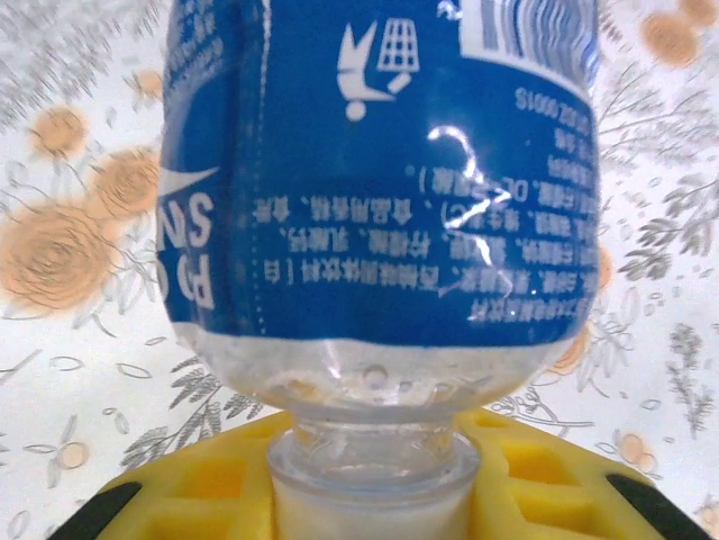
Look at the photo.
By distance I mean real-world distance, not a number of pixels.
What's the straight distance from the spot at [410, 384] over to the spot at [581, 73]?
about 0.06 m
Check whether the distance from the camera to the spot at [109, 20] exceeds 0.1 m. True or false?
true
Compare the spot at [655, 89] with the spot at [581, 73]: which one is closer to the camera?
the spot at [581, 73]
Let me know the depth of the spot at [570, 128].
about 0.07 m
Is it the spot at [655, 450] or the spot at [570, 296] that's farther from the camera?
the spot at [655, 450]
